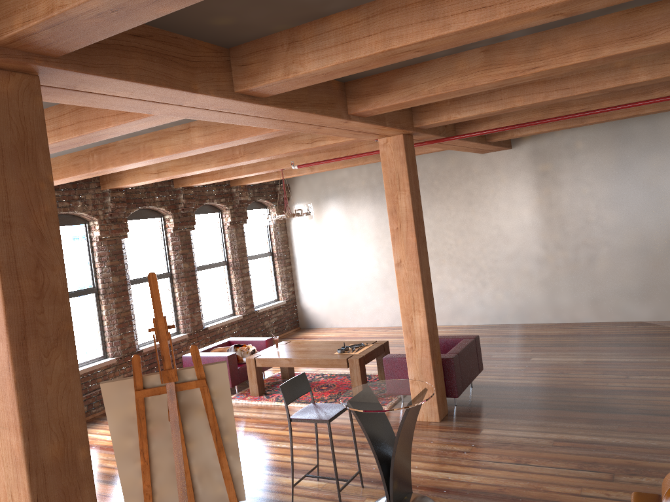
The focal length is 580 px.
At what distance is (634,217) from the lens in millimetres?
9262

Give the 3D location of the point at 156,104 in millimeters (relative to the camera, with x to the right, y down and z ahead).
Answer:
(-1029, -690, 3346)

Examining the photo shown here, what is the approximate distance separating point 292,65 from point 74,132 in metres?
1.90

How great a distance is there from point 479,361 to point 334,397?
6.15 feet

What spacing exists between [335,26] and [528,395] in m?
5.11

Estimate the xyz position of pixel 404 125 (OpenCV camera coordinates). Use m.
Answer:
(0.69, -0.99, 5.81)

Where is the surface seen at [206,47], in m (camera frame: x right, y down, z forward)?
(-0.73, -1.01, 3.30)

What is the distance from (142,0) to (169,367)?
204 centimetres

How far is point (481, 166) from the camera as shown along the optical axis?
10.4m

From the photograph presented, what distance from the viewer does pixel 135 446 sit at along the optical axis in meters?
3.34

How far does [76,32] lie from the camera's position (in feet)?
7.16

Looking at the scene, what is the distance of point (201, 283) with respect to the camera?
10327 millimetres

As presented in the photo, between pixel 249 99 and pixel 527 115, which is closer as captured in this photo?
pixel 249 99

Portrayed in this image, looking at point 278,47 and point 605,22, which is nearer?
point 278,47

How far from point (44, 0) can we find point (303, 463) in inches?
186

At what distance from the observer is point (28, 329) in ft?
7.70

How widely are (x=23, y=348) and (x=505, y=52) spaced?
3.49 metres

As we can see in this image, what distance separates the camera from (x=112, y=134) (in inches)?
168

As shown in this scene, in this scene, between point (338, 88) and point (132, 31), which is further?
point (338, 88)

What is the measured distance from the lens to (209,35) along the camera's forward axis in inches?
126

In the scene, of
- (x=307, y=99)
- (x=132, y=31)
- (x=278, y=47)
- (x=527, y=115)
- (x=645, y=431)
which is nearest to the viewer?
(x=132, y=31)

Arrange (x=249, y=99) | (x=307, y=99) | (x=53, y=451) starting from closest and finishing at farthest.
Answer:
(x=53, y=451), (x=249, y=99), (x=307, y=99)

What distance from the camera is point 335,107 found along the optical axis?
15.1ft
